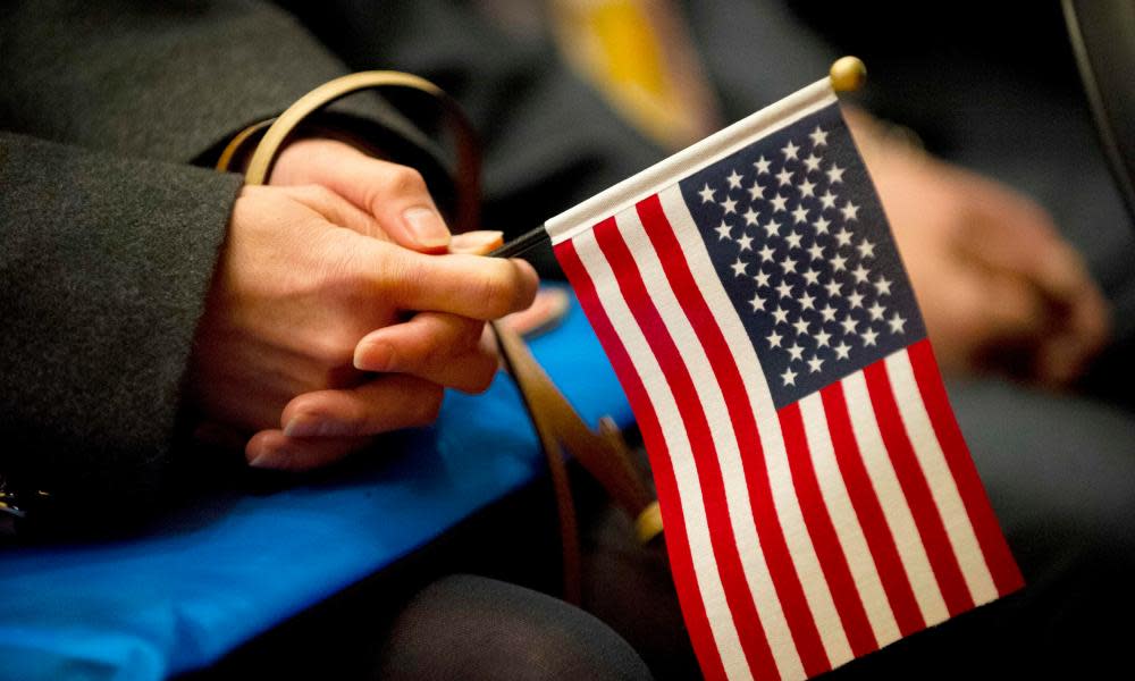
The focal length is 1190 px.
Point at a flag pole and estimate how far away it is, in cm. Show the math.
Location: (840, 81)
Edge pixels: (489, 254), (864, 67)
Size in pixels = √((864 - 489)² + (254 - 67)²) = 419 px
Actual size ≈ 13.0 cm
Distance = focal length · actual size / size in pixels = 1190 · 13.0 / 419 = 36.9 cm
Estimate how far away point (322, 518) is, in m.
0.410
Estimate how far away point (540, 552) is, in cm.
49.7
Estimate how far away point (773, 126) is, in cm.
38.4
